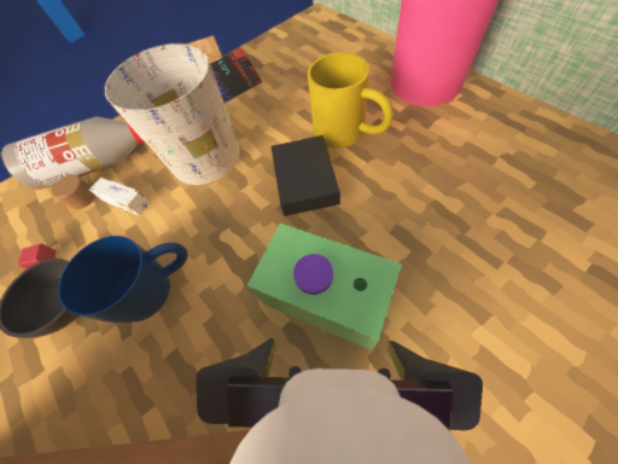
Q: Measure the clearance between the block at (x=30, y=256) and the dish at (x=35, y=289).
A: Approximately 1.2 centimetres
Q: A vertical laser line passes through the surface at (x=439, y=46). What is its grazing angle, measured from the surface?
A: Approximately 1°
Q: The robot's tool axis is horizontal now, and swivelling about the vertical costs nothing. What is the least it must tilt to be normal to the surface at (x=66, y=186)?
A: Approximately 89°
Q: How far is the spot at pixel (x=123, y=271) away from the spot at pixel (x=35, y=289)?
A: Approximately 9.2 centimetres
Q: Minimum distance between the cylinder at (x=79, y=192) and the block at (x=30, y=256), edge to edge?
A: Approximately 5.5 centimetres
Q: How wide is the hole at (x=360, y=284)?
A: Approximately 1.1 centimetres
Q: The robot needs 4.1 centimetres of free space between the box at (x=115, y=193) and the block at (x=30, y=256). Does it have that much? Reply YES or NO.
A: YES
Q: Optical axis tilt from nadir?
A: Approximately 29°
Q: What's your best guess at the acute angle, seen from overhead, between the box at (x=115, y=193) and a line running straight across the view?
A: Approximately 25°
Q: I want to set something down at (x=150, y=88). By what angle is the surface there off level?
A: Approximately 87°
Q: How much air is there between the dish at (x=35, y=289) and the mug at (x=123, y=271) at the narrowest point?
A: Approximately 1.2 centimetres
